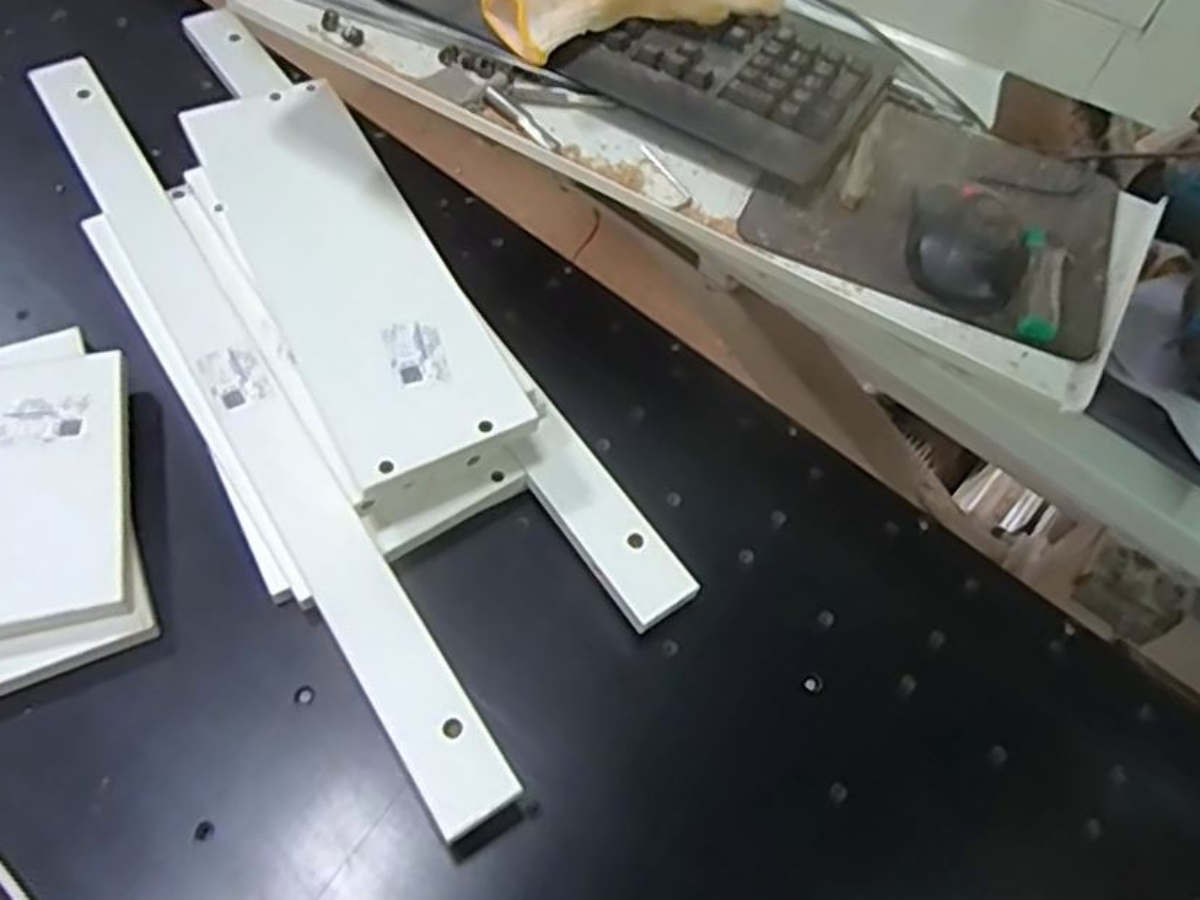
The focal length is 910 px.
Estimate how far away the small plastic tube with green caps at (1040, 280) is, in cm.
54.0
